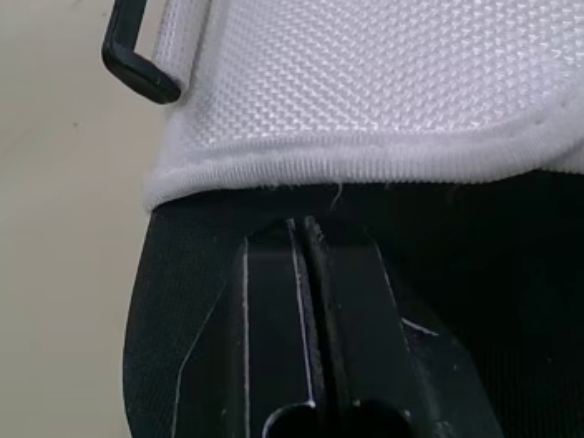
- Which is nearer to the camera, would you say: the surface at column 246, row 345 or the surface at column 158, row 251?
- the surface at column 246, row 345
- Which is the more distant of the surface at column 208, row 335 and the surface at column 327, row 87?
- the surface at column 327, row 87
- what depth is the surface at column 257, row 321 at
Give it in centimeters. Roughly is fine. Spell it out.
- seven centimetres
